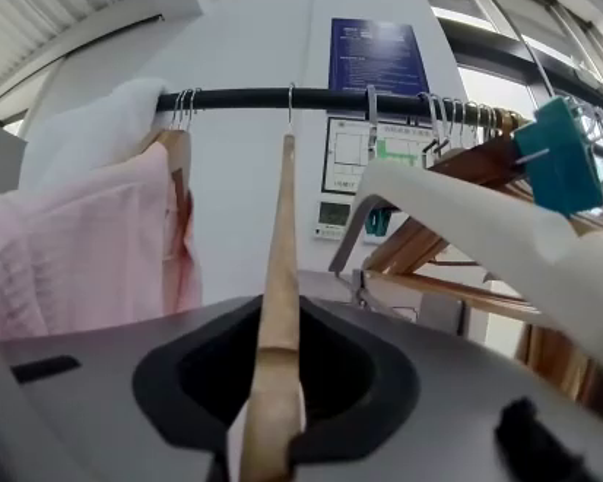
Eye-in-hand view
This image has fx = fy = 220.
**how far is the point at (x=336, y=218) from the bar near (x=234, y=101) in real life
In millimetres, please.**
331 millimetres.

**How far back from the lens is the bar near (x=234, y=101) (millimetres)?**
217 millimetres.

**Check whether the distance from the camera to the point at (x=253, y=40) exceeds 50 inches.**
No.

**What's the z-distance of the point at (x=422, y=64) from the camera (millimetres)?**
519 millimetres.

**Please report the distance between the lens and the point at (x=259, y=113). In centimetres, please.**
54.5 centimetres.

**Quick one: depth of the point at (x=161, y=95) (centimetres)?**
21.7 centimetres.

